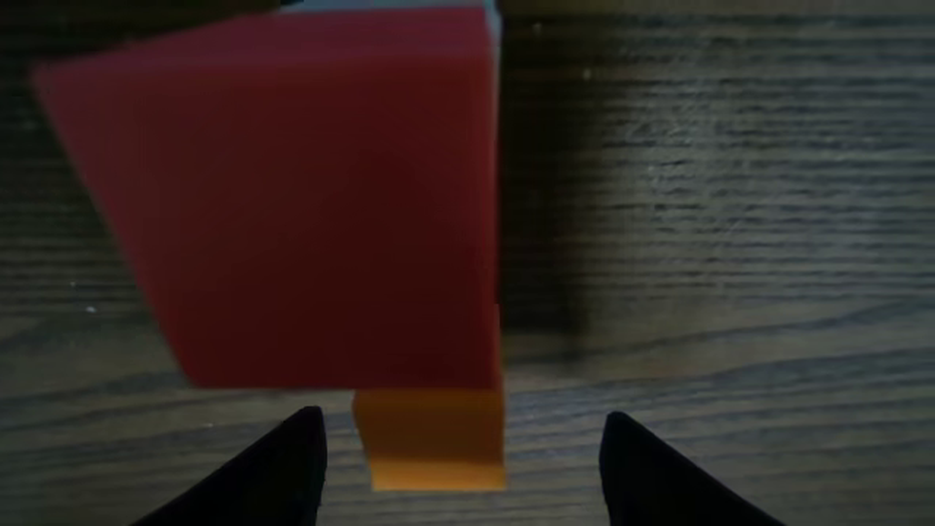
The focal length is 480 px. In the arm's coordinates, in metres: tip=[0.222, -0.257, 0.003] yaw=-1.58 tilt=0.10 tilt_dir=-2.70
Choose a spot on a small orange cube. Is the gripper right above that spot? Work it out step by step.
Small orange cube: pixel (431, 437)
Spot straight below the gripper: (458, 439)
Gap right in the image ≈ -0.004 m
Gap up in the image ≈ 0.013 m
Image right, in the arm's axes = (cos(yaw), sin(yaw)) = (cos(-1.58), sin(-1.58)) = (-0.009, -1.000)
Image up, in the arm's axes = (-sin(yaw), cos(yaw)) = (1.000, -0.009)
Move = gap right * image right + gap up * image up = -0.004 * (-0.009, -1.000) + 0.013 * (1.000, -0.009) = (0.013, 0.004) m
Goal = tip + move = (0.222, -0.257) + (0.013, 0.004) = (0.235, -0.253) m
Length of the move = sqrt(0.013^2 + 0.004^2) = 0.014 m
Lined up (within 0.02 m)? 0.014 < 0.02, so yes
